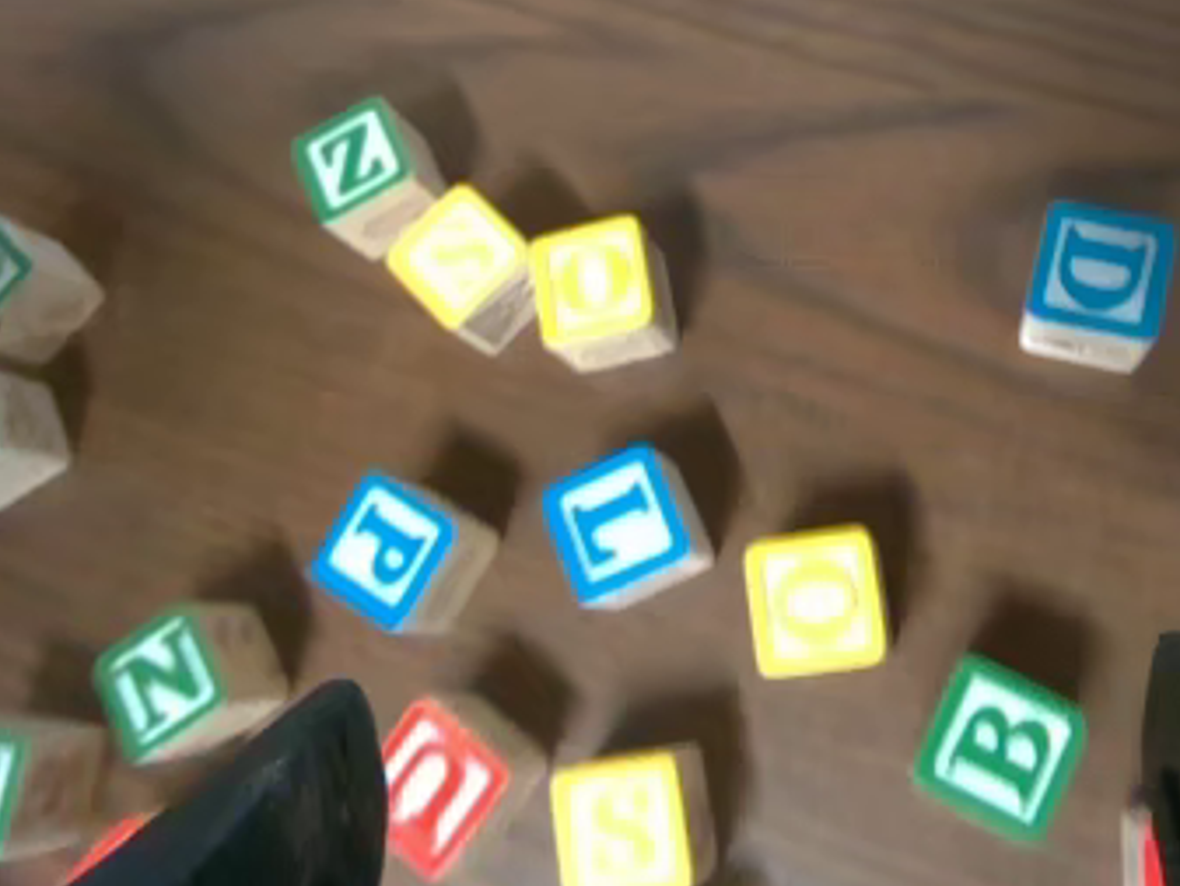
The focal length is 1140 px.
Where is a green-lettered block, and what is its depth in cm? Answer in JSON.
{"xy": [1006, 733], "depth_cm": 24.6}
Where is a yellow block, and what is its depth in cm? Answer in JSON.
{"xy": [814, 572], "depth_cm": 26.2}
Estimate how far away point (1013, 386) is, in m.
0.295
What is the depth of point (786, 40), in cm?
33.3
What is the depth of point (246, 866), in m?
0.072
